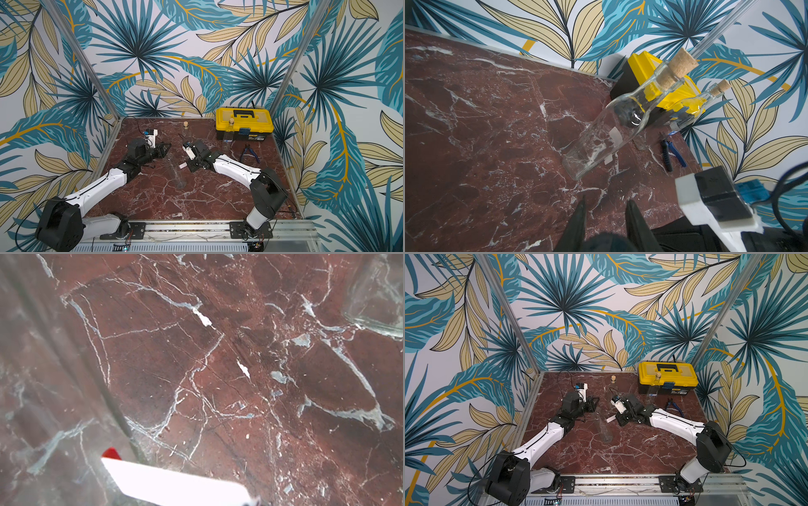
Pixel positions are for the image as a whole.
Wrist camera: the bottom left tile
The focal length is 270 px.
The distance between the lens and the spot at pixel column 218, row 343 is 22.0 centimetres.
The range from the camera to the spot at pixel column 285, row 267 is 20.9 centimetres.
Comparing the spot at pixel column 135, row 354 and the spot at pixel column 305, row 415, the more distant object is the spot at pixel column 135, row 354.
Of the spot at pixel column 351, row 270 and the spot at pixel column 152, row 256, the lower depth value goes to the spot at pixel column 351, row 270.
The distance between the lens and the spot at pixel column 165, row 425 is 22.6 centimetres.
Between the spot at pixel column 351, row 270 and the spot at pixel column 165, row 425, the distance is 18.5 centimetres.
